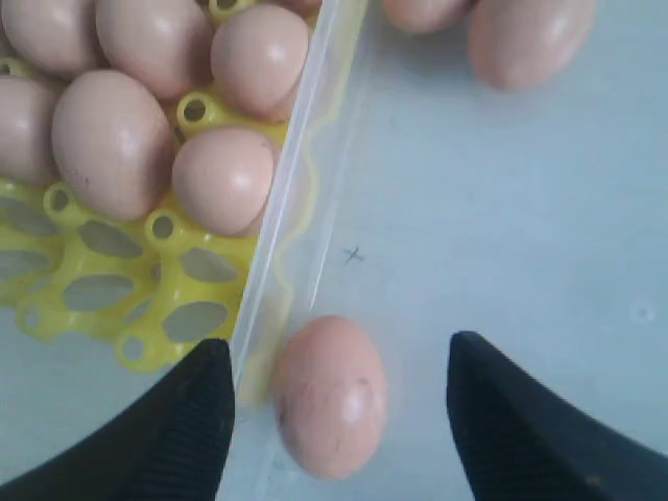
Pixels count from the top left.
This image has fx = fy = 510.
**Would you mind estimating how wide the egg is?
a) 74 mm
b) 40 mm**
b

**What's the distance to the tray from the camera position?
a) 211 mm
b) 138 mm
c) 90 mm**
a

